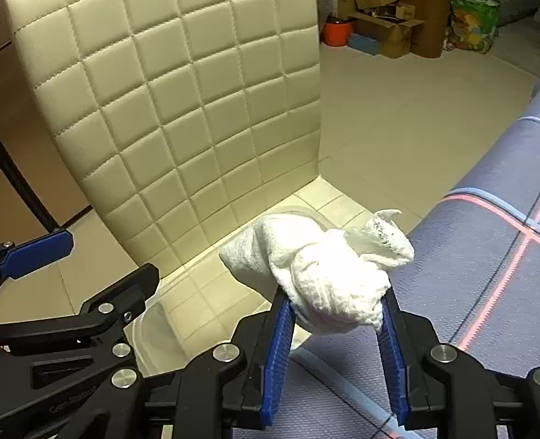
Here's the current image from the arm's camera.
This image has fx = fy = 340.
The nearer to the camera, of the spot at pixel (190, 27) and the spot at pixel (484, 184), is the spot at pixel (484, 184).
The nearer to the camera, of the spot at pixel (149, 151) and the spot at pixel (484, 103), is the spot at pixel (149, 151).
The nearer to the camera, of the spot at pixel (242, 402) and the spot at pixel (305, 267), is the spot at pixel (242, 402).
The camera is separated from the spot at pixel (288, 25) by 41.3 cm.
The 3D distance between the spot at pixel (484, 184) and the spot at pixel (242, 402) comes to 24.6 cm.
